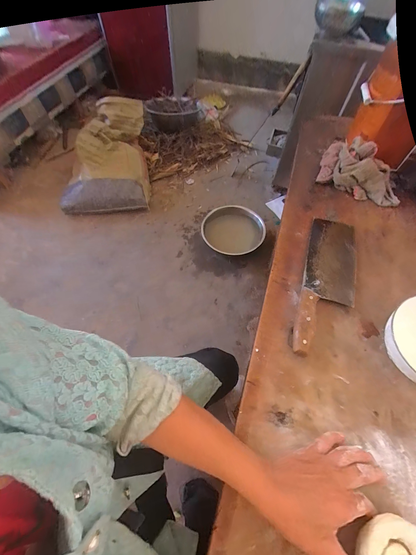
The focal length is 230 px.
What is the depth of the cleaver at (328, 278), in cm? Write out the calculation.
Edge pixels: (329, 220), (304, 355)
Real size ≈ 26.2 cm
Size in the image = sqrt((329 - 304)^2 + (355 - 220)^2) = 137 px
Depth = focal length * real size / size in the image = 230 * 26.2 / 137 = 44.0 cm
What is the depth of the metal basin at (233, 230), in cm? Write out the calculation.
Edge pixels: (200, 231), (266, 231)
Real size ≈ 34.1 cm
Size in the image = 266 - 200 = 66 px
Depth = focal length * real size / size in the image = 230 * 34.1 / 66 = 118.8 cm
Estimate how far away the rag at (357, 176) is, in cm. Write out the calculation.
Edge pixels: (315, 180), (391, 180)
Real size ≈ 17.9 cm
Size in the image = 391 - 315 = 76 px
Depth = focal length * real size / size in the image = 230 * 17.9 / 76 = 54.2 cm
